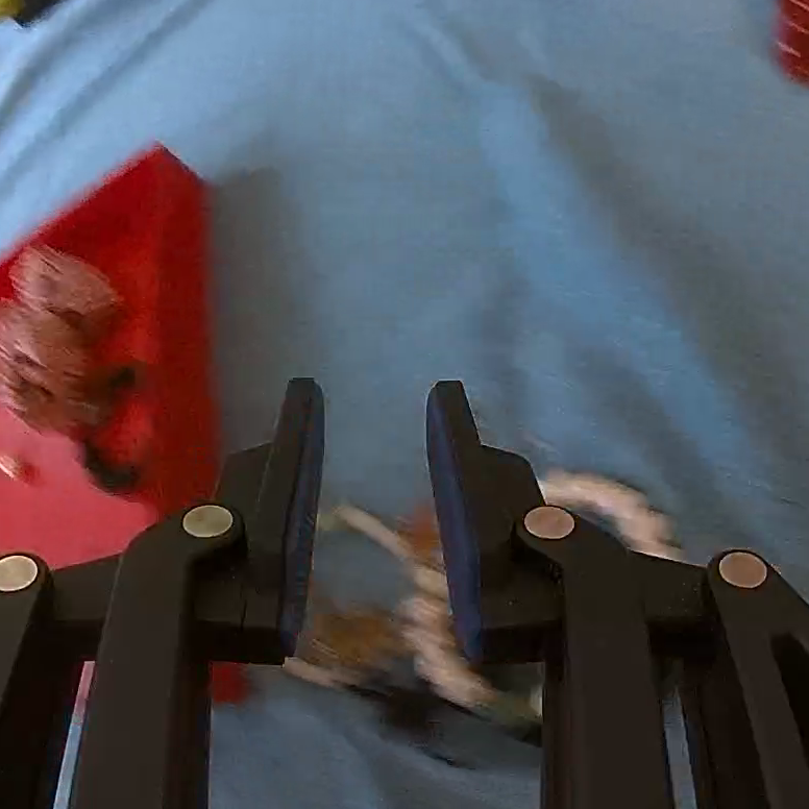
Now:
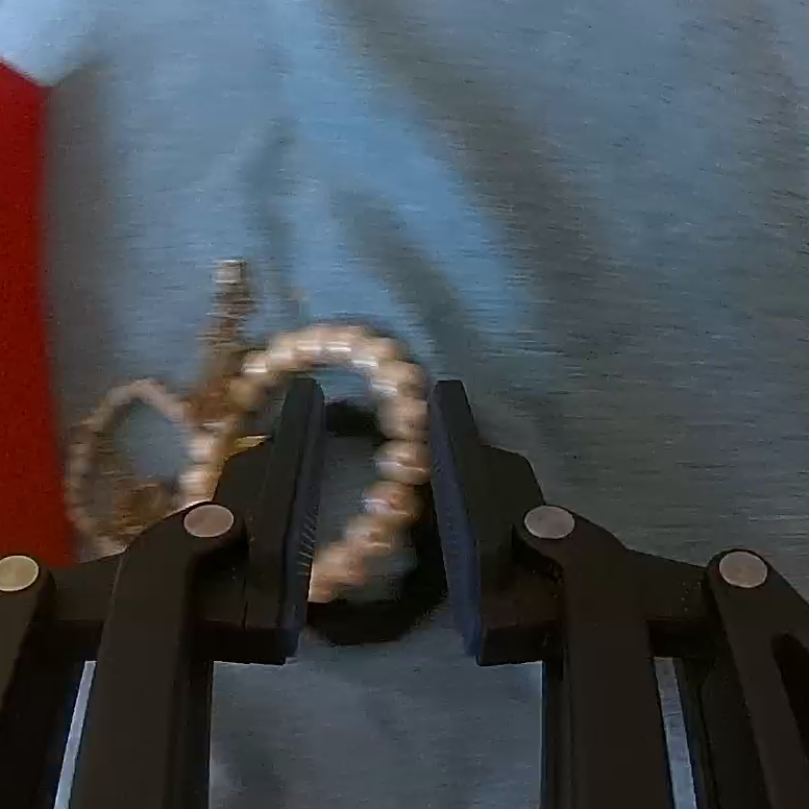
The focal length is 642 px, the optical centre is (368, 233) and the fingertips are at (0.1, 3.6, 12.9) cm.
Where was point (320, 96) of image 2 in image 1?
[548, 251]
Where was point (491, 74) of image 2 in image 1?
[720, 250]
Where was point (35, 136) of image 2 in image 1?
[200, 236]
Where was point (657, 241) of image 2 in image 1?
out of view
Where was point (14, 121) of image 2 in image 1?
[176, 216]
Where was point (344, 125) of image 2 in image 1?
[577, 285]
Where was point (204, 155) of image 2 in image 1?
[412, 291]
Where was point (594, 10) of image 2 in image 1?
[806, 196]
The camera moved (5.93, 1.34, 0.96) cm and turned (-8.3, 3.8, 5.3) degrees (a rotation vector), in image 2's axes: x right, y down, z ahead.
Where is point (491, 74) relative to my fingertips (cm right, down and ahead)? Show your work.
Match in image 1: (720, 250)
Lens distortion: too large to triangulate
Estimated depth ≈ 16.4 cm
Right of the camera = (x - centre x) × depth / focal length = (491 - 368) × 16.4 / 642 = 3.1 cm
Down from the camera = (y - centre y) × depth / focal length = (74 - 233) × 16.4 / 642 = -4.1 cm
From the fingertips = (right, down, depth) - fingertips = (3.1, -4.1, 16.4) - (0.1, 3.6, 12.9) = (3.0, -7.7, 3.5) cm
Between the fingers? no
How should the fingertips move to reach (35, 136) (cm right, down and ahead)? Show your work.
Match in image 1: (200, 236)
Lens distortion: too large to triangulate
Estimated depth ≈ 27.1 cm
Right of the camera ≈ -15.7 cm
Down from the camera ≈ -4.6 cm
From the fingertips = (right, down, depth) - fingertips = (-15.7, -4.6, 27.1) - (0.1, 3.6, 12.9) = (-15.8, -8.2, 14.2) cm
Between the fingers? no
